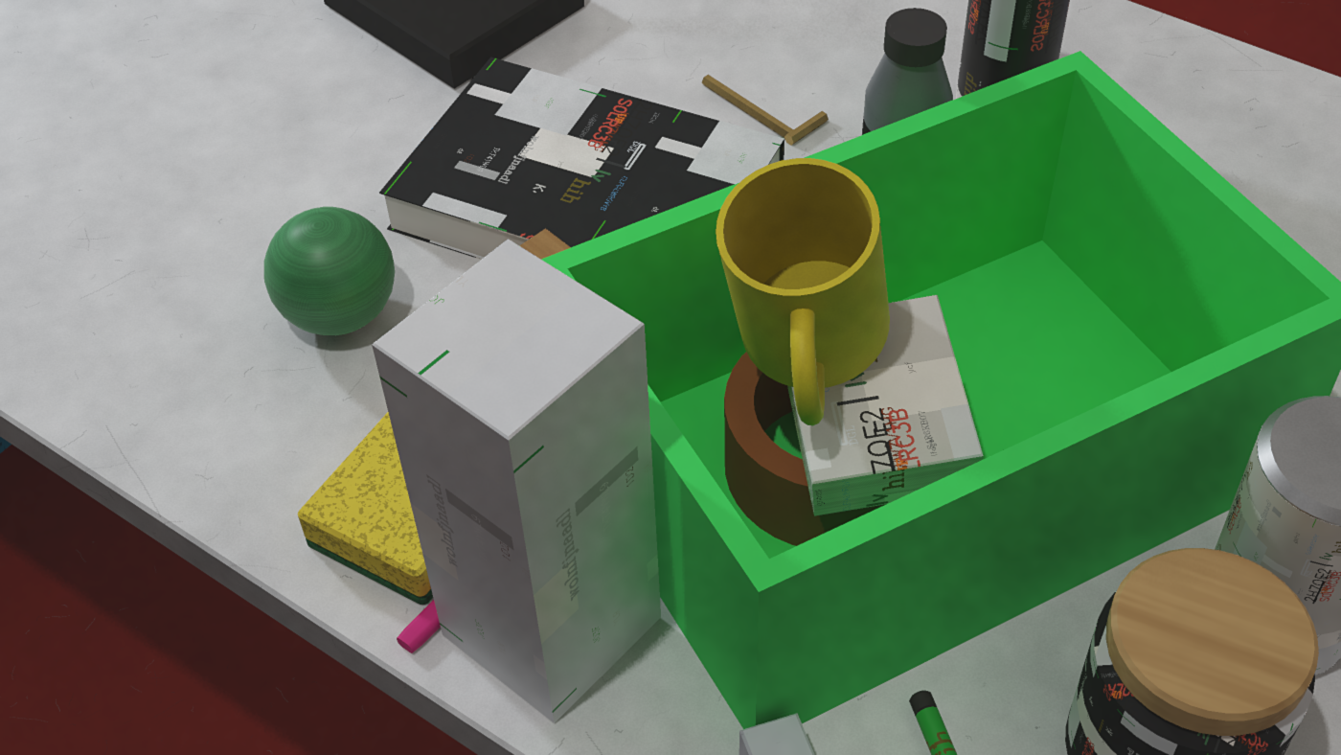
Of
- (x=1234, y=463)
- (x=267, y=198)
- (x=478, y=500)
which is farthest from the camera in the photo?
(x=267, y=198)

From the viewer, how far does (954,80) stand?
100.1 cm

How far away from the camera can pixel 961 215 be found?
85.4 centimetres

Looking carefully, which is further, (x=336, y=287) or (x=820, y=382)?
(x=336, y=287)

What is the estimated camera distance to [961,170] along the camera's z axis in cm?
82.8

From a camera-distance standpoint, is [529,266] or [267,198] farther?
[267,198]

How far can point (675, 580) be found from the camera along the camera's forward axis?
0.728 m

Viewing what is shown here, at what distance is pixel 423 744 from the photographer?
1.389 meters

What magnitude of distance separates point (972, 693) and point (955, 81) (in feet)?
1.374

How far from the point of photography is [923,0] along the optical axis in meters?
1.054

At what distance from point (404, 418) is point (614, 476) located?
85mm

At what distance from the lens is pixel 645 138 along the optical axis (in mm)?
932

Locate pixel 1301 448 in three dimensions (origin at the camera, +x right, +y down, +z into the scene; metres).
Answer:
(0.250, 0.028, 0.658)

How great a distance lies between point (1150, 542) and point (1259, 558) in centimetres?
9.3

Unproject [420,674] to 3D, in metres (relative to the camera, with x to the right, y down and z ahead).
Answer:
(-0.112, 0.132, 0.742)

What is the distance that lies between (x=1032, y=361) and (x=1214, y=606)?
0.234 m

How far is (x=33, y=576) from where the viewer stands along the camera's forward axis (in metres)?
1.511
